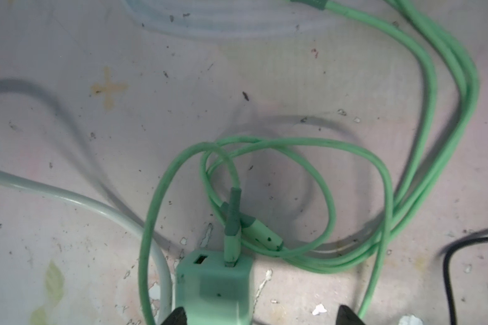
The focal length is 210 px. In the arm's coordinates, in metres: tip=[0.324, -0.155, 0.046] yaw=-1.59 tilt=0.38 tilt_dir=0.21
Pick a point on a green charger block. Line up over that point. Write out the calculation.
Green charger block: at (214, 288)
Where the gripper would land: (263, 275)
Error right in the image ≈ -0.023 m
Error up in the image ≈ 0.006 m, after correcting for the viewing angle (in raw pixels, the point is below the landing spot)
Image right, in the arm's axes = (cos(yaw), sin(yaw)) = (cos(-1.59), sin(-1.59)) = (-0.019, -1.000)
Image up, in the arm's axes = (-sin(yaw), cos(yaw)) = (1.000, -0.019)
Move = error right × image right + error up × image up = -0.023 × (-0.019, -1.000) + 0.006 × (1.000, -0.019) = (0.006, 0.023) m
Target = tip + move = (0.324, -0.155) + (0.006, 0.023) = (0.330, -0.132) m
Distance to move = √(0.006² + 0.023²) = 0.024 m
Lined up before the move (within 0.02 m)? 0.024 ≥ 0.02, so no
